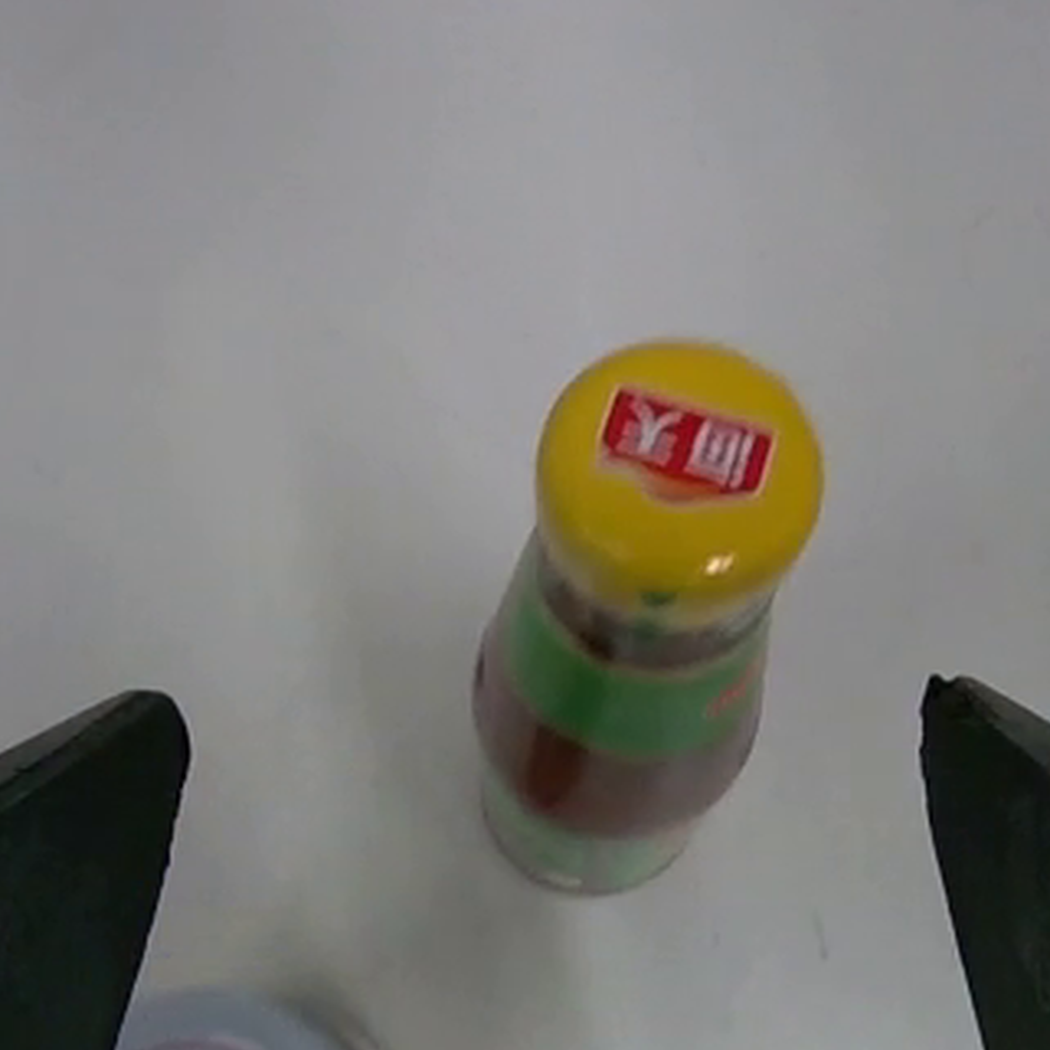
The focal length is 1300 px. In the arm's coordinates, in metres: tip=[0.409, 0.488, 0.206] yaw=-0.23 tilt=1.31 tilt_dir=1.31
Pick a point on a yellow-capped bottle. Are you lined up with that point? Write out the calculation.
Yellow-capped bottle: at (646, 639)
Spot straight below the gripper: (506, 937)
Offset right in the image ≈ 0.013 m
Offset up in the image ≈ 0.012 m
Image right, in the arm's axes = (cos(yaw), sin(yaw)) = (cos(-0.23), sin(-0.23)) = (0.974, -0.228)
Image up, in the arm's axes = (-sin(yaw), cos(yaw)) = (0.228, 0.974)
Move = offset right · image right + offset up · image up = 0.013 · (0.974, -0.228) + 0.012 · (0.228, 0.974) = (0.015, 0.009) m
Target = tip + move = (0.409, 0.488) + (0.015, 0.009) = (0.424, 0.497) m
Distance to move = √(0.015² + 0.009²) = 0.017 m
Lined up (within 0.02 m)? 0.017 < 0.02, so yes
